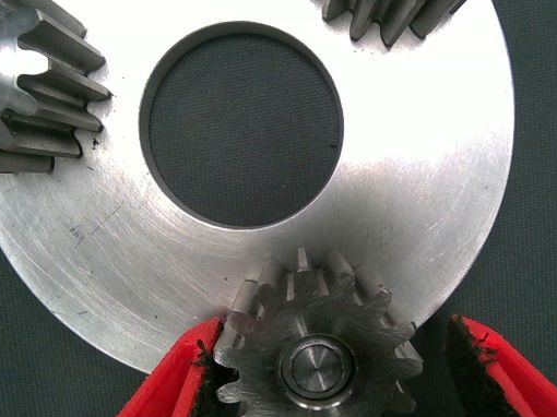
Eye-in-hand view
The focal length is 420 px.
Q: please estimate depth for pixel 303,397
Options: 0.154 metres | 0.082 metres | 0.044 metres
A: 0.082 metres
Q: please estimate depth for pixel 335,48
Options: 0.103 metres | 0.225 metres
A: 0.103 metres
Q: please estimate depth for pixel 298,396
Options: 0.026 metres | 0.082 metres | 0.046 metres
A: 0.082 metres
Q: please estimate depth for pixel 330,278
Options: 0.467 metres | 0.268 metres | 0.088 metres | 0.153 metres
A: 0.088 metres
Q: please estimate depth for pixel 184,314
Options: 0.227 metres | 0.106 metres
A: 0.106 metres
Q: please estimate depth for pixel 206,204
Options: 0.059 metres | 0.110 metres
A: 0.110 metres
